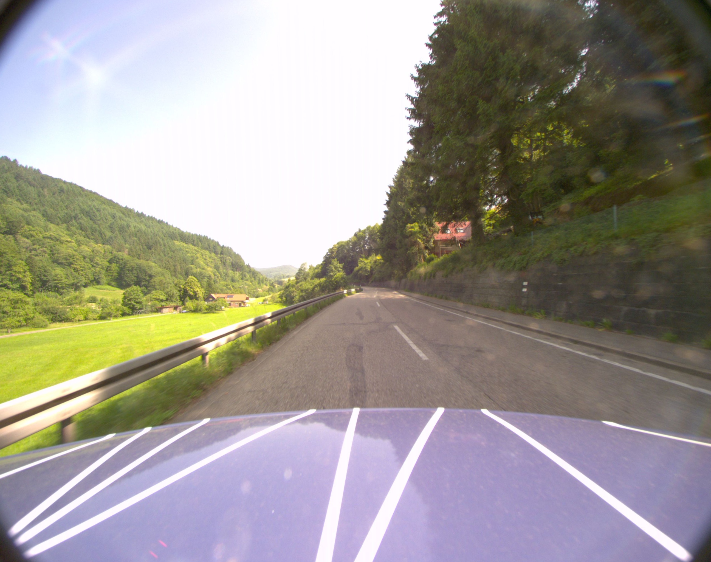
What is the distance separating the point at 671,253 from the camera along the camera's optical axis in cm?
560

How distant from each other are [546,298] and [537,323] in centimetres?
95

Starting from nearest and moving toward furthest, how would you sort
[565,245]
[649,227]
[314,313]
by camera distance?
[649,227] → [565,245] → [314,313]

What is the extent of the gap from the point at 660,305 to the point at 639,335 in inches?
31.5

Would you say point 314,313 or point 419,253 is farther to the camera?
point 419,253

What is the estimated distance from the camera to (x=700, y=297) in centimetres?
503

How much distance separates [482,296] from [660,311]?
27.1ft

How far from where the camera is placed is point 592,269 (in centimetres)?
748

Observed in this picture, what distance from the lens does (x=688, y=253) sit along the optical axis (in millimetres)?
5334

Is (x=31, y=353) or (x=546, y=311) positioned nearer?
(x=546, y=311)

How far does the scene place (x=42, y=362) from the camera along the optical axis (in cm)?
3614

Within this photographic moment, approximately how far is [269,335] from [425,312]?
9.38 metres

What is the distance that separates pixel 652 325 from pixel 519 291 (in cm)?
501

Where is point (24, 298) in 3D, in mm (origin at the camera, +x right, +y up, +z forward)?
(-98556, -4276, 74016)

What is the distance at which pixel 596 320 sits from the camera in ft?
23.1

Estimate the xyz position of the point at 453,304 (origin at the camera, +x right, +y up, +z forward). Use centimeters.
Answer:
(683, -145, 1768)

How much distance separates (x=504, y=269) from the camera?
12046 millimetres

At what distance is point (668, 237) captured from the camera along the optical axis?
18.7 ft

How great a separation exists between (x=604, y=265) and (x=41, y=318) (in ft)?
397

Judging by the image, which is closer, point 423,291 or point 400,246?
point 423,291

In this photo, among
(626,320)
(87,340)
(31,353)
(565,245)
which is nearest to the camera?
(626,320)

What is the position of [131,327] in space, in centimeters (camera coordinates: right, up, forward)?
(-6811, -1304, 7532)

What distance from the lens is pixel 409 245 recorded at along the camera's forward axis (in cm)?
4372
